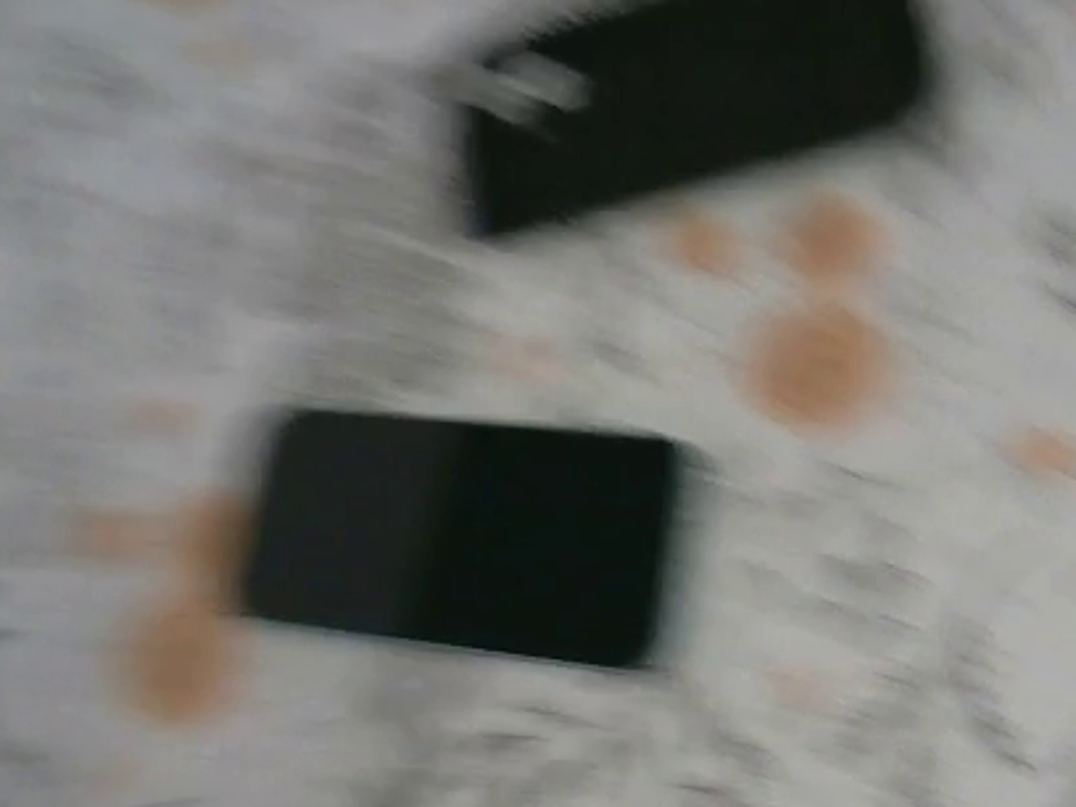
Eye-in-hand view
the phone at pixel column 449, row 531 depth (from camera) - 34.9 centimeters
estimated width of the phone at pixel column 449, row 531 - 7.0 centimeters
